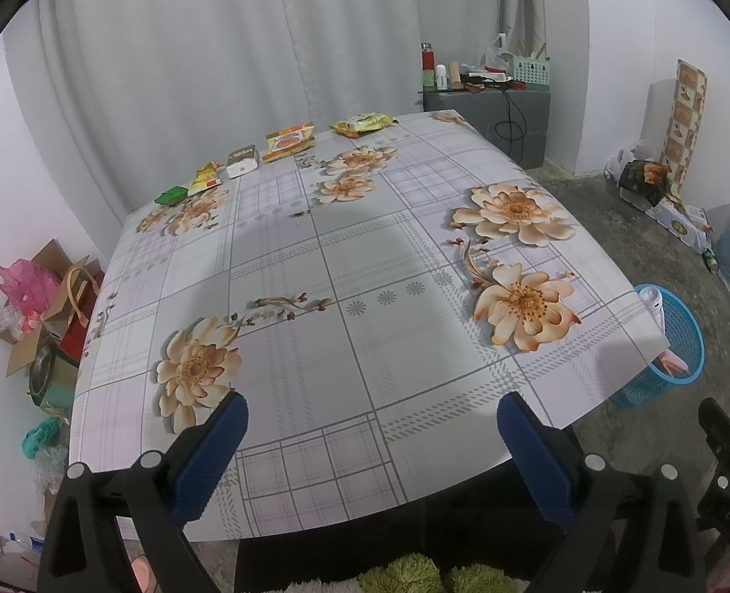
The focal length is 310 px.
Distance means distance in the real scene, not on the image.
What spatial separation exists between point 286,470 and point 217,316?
0.162m

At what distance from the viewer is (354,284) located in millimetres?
264

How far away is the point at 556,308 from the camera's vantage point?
0.688ft

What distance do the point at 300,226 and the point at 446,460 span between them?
0.913 feet

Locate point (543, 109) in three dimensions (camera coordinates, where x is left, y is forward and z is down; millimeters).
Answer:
(-765, 1001, -829)

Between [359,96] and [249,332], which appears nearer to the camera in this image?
[249,332]

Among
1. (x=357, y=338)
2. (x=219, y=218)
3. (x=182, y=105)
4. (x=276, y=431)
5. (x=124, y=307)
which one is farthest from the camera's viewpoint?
(x=182, y=105)

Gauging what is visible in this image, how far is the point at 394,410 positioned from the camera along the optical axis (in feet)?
0.611

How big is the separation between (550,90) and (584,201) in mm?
552

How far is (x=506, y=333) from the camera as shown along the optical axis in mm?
206

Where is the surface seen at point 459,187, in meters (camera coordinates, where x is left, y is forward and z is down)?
(-0.111, 0.338, -0.130)

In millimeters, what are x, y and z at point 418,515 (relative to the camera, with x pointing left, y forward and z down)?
(-33, 154, 134)

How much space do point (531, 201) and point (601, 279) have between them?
12.2 cm

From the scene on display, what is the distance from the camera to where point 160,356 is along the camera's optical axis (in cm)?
24.9

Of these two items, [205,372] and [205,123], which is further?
[205,123]

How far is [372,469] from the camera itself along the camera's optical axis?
0.163m

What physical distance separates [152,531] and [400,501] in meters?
0.144

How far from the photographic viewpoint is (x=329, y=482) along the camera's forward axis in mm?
161

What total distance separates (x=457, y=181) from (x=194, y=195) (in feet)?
1.477

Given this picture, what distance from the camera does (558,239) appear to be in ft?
0.835

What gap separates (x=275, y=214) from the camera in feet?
1.209

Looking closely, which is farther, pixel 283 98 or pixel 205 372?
pixel 283 98

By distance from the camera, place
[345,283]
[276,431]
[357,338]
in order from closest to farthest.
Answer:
[276,431]
[357,338]
[345,283]
